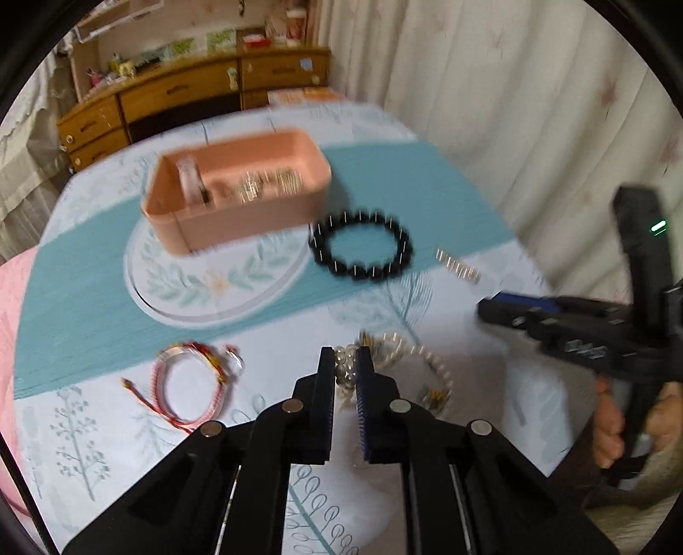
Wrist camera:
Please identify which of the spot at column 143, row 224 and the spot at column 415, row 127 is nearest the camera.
The spot at column 143, row 224
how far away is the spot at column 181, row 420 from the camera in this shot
14.2 cm
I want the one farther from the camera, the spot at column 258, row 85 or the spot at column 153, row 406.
The spot at column 258, row 85
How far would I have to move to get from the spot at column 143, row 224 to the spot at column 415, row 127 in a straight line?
63.0 cm
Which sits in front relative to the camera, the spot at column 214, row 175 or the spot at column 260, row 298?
The spot at column 260, row 298
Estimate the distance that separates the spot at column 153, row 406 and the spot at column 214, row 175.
26.1 cm
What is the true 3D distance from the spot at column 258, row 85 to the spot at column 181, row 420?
108.4 cm
